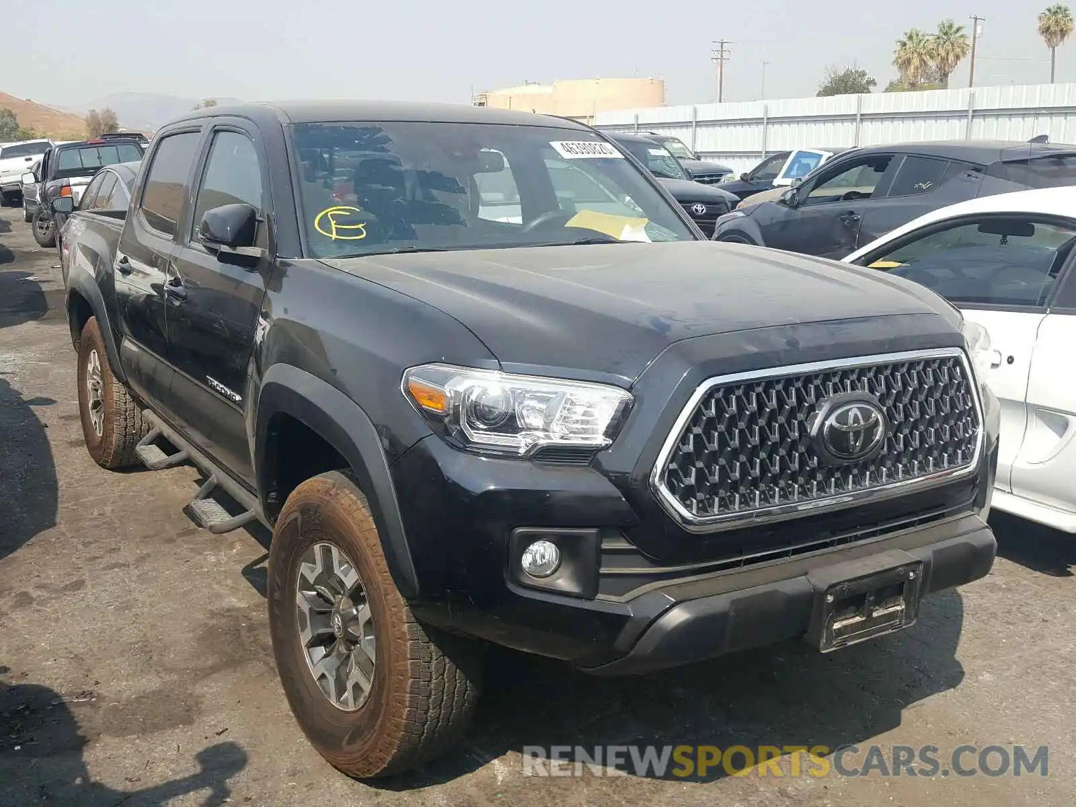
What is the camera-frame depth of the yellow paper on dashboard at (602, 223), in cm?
413.7
